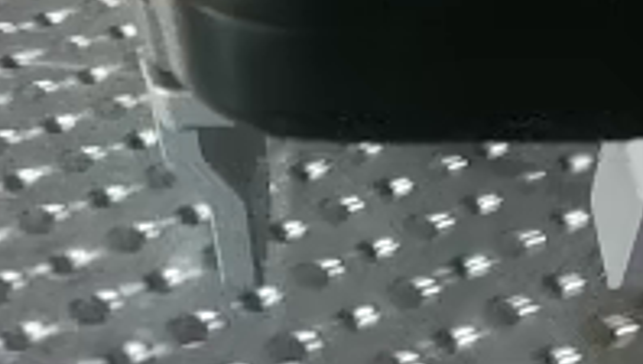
farther from camera (the surface at (556, 303) vs the surface at (4, 82)): The surface at (4, 82)
the surface at (446, 186) range from camera: 23 cm
the surface at (407, 186) or the surface at (368, 346) nearer camera: The surface at (368, 346)
camera range to the surface at (125, 274): 20 cm
